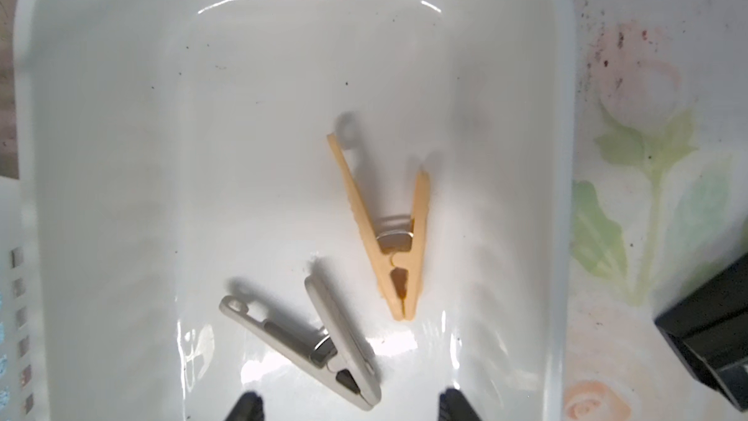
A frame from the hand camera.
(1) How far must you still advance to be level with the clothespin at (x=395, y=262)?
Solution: 81 millimeters
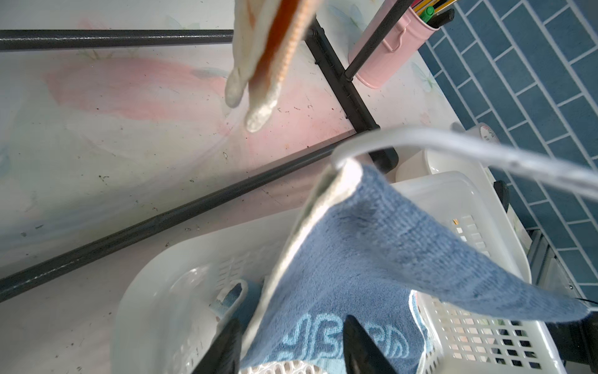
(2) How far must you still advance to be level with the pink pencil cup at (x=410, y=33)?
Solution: 314 millimeters
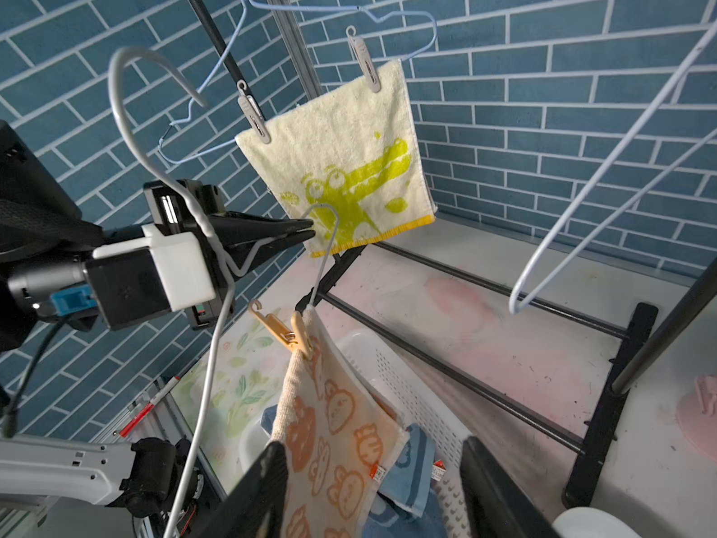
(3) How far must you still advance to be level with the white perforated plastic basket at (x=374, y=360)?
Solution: 354 millimeters
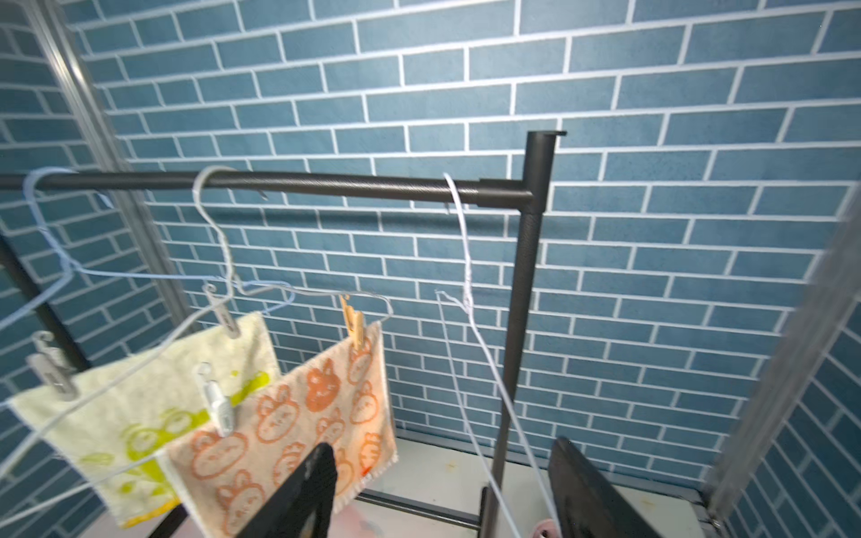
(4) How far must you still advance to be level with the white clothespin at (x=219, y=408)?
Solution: 135 millimeters
